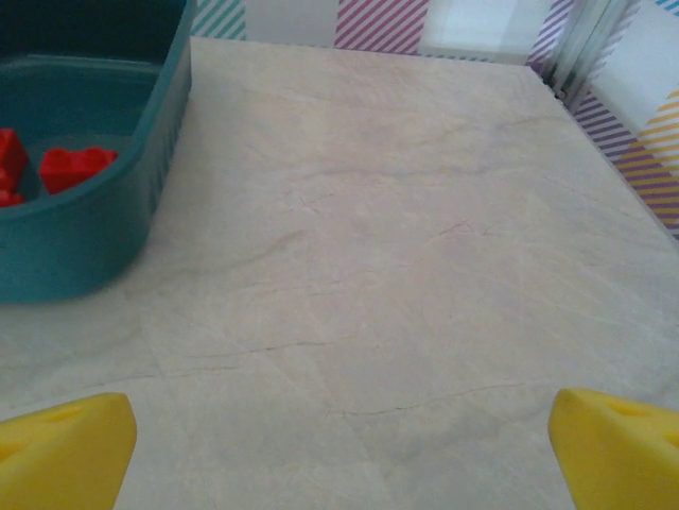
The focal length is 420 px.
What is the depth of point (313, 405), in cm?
17.0
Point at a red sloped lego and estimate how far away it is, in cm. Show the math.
Location: (65, 169)
Endpoints: (41, 178), (100, 149)
Size in the image = √((100 − 41)² + (178 − 149)²) = 66 px
Physical size ≈ 3.0 cm
Depth = focal length × physical size ÷ size in the image = 420 × 3.0 ÷ 66 = 19.1 cm
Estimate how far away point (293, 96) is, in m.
0.329
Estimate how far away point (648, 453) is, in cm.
6.5
